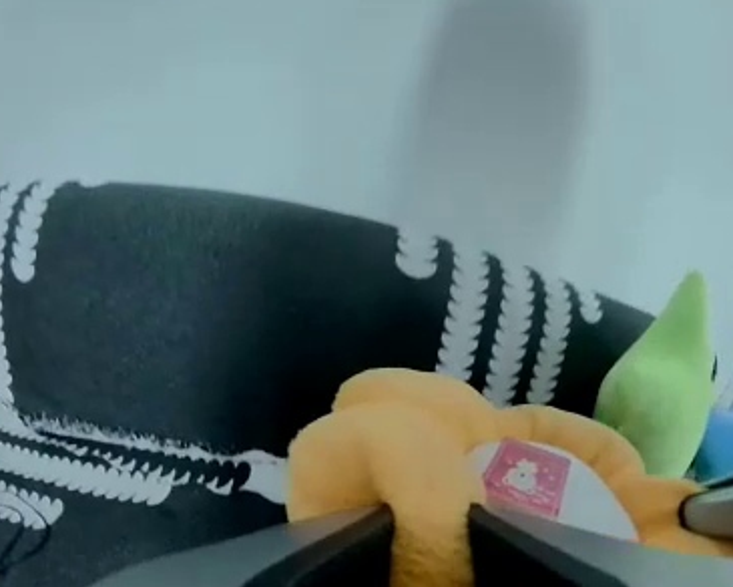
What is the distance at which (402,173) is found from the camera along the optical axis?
1.191 feet

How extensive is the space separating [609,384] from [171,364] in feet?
1.509

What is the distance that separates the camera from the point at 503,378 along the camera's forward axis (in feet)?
1.085

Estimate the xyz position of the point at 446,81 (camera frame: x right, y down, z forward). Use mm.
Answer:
(84, -257, 335)

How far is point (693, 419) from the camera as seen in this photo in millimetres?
189

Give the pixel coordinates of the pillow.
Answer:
(404, 451)

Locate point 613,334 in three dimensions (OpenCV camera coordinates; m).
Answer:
(0.358, 0.045, 0.354)

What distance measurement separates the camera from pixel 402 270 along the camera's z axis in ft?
1.054

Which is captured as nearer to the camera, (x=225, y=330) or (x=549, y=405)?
(x=225, y=330)

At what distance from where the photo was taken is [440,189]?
369 millimetres

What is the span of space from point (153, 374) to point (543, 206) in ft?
1.679

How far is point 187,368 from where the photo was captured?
0.296 meters

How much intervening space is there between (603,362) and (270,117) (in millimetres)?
535

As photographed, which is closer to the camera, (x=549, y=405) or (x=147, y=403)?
(x=147, y=403)

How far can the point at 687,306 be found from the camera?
0.824 ft

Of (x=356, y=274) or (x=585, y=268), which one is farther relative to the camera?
(x=585, y=268)

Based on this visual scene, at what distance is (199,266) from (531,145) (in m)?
0.409

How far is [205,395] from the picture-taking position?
301 mm
